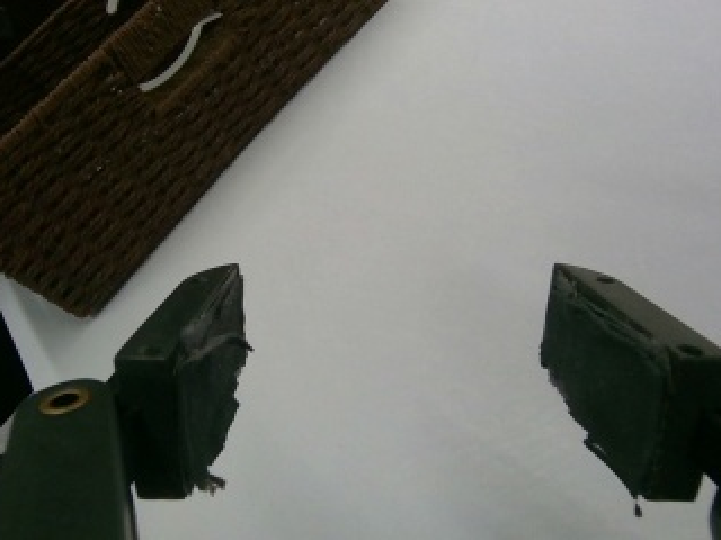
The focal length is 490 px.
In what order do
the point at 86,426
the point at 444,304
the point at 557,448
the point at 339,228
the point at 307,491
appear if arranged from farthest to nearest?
the point at 339,228 → the point at 444,304 → the point at 307,491 → the point at 557,448 → the point at 86,426

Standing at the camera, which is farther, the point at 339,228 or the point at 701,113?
the point at 339,228

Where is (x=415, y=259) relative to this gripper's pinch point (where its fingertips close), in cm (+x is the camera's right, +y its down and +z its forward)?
(2.1, -1.2, 14.1)

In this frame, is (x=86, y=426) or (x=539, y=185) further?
(x=539, y=185)

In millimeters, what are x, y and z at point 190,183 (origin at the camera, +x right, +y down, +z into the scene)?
(-130, -66, 372)

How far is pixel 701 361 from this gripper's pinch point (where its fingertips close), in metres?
0.06

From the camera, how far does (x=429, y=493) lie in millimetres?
187

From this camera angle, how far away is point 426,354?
220mm

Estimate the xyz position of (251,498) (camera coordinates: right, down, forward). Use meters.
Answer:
(-0.049, 0.104, 0.220)

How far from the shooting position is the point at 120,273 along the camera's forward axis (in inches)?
14.21

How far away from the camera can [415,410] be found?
208 millimetres

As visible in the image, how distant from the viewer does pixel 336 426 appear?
221 millimetres

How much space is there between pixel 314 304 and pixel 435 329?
0.245 feet

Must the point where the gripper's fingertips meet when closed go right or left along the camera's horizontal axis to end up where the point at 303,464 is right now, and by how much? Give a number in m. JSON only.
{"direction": "left", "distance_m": 0.033}

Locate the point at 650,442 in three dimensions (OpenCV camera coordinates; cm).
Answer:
(4.4, 2.6, 7.4)

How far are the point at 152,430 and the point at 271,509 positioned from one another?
16.4 cm

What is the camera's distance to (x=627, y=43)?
10.61 inches

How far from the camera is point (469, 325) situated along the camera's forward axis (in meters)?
0.22

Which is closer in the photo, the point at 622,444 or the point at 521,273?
the point at 622,444

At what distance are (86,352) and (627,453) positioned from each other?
35.6 cm

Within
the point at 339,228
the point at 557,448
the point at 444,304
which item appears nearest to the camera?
the point at 557,448

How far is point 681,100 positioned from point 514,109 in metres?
0.08

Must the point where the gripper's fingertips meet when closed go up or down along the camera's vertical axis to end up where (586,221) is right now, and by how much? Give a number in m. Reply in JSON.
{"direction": "up", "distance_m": 0.028}

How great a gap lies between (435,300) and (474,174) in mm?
79

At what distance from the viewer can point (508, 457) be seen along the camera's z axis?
0.594ft

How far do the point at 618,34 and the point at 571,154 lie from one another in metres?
0.09

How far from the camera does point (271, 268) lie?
0.990ft
